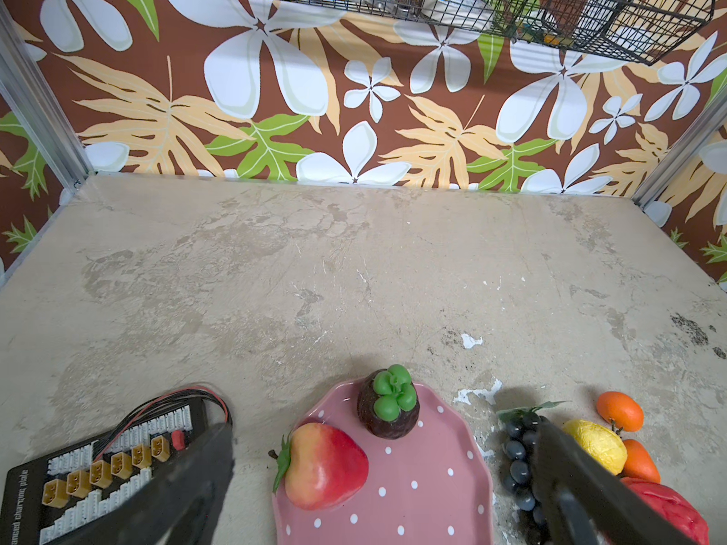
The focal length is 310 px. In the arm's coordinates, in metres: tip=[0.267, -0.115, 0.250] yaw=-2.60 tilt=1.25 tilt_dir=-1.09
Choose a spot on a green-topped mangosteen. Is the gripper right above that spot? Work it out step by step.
Green-topped mangosteen: at (390, 407)
Spot straight below the gripper: (336, 533)
Offset right in the picture ≈ 0.035 m
Offset up in the picture ≈ 0.078 m
Picture right, in the arm's axes = (cos(yaw), sin(yaw)) = (cos(-2.60), sin(-2.60)) = (-0.857, -0.516)
Picture up, in the arm's axes = (-sin(yaw), cos(yaw)) = (0.516, -0.857)
Move = offset right × picture right + offset up × picture up = 0.035 × (-0.857, -0.516) + 0.078 × (0.516, -0.857) = (0.010, -0.085) m
Target = tip + move = (0.267, -0.115) + (0.010, -0.085) = (0.277, -0.200) m
Length of the move = √(0.010² + (-0.085)²) = 0.086 m
Lined up (within 0.02 m)? 0.086 ≥ 0.02, so no
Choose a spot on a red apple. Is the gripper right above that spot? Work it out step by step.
Red apple: at (326, 468)
Spot straight below the gripper: (336, 533)
Offset right in the picture ≈ -0.015 m
Offset up in the picture ≈ 0.033 m
Picture right, in the arm's axes = (cos(yaw), sin(yaw)) = (cos(-2.60), sin(-2.60)) = (-0.857, -0.516)
Picture up, in the arm's axes = (-sin(yaw), cos(yaw)) = (0.516, -0.857)
Move = offset right × picture right + offset up × picture up = -0.015 × (-0.857, -0.516) + 0.033 × (0.516, -0.857) = (0.030, -0.021) m
Target = tip + move = (0.267, -0.115) + (0.030, -0.021) = (0.297, -0.136) m
Length of the move = √(0.030² + (-0.021)²) = 0.037 m
Lined up (within 0.02 m)? 0.037 ≥ 0.02, so no
